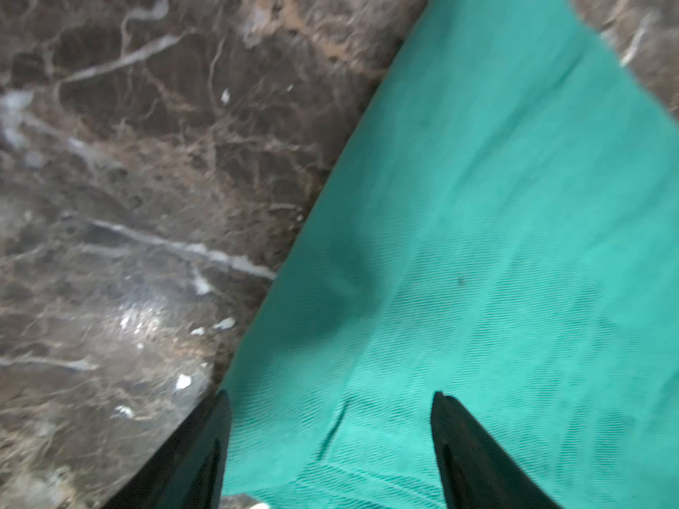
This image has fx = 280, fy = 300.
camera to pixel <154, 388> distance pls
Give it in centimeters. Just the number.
13

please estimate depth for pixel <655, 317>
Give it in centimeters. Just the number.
17

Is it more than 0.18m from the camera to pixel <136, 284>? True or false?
false

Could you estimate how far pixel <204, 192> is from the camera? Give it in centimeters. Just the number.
12

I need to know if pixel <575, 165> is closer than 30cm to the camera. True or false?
true

